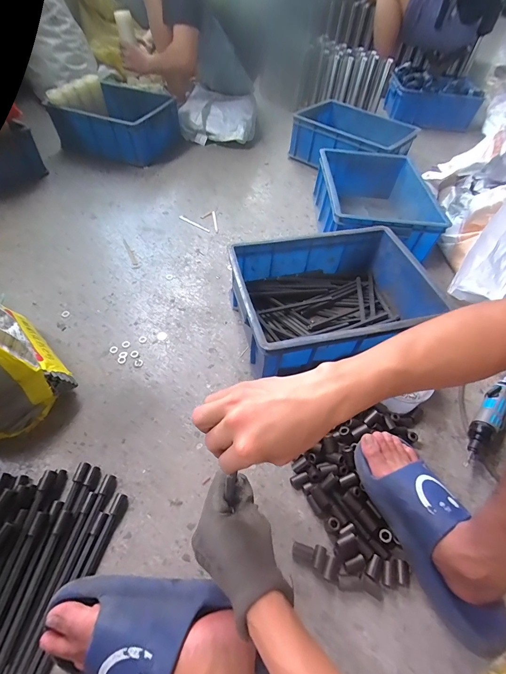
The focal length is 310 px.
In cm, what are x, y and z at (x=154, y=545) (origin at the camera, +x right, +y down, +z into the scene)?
(-14.9, 31.5, 47.4)

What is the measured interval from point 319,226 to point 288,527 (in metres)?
0.84

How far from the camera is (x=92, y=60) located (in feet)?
5.22

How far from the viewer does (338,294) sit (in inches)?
31.12

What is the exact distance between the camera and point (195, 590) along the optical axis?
397 mm

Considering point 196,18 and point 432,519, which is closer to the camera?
point 432,519

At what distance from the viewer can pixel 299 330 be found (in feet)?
2.35

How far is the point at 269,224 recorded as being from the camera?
100.0 cm

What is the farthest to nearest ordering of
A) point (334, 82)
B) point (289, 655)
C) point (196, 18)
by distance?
point (334, 82), point (196, 18), point (289, 655)

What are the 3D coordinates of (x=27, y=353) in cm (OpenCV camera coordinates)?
(-38.4, 2.8, 53.4)

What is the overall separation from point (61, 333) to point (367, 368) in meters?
0.67

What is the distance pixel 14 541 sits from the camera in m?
0.44

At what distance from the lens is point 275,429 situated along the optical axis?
0.27 meters

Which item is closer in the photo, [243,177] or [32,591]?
[32,591]

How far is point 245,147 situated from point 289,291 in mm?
905

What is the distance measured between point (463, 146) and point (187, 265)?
1602 mm

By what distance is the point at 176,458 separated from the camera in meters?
0.55

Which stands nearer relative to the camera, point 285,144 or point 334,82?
point 285,144

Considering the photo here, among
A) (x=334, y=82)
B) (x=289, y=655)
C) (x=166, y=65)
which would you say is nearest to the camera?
(x=289, y=655)

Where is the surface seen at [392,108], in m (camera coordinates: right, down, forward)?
(0.783, -1.282, 1.765)

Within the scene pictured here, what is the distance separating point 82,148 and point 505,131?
1464mm

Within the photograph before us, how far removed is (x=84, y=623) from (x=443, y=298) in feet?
2.46

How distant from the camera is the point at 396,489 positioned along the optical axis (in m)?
0.47
